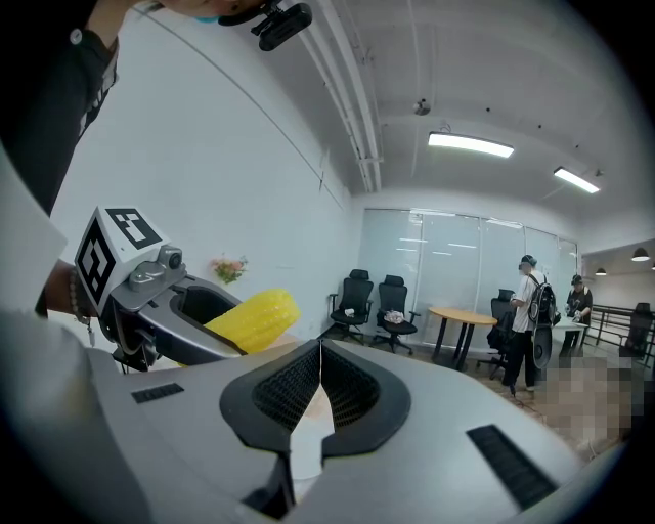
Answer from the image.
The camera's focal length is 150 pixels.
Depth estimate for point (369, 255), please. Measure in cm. Around 268.0 centimeters.
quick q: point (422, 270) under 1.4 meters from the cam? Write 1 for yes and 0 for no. 0
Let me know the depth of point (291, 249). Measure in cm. Looks like 134.5 centimeters.
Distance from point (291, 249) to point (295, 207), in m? I'd say 0.379 meters.
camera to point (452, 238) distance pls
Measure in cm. Roughly 219.3 centimeters from the viewpoint.
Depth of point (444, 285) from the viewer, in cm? Maybe 220.6 centimeters.
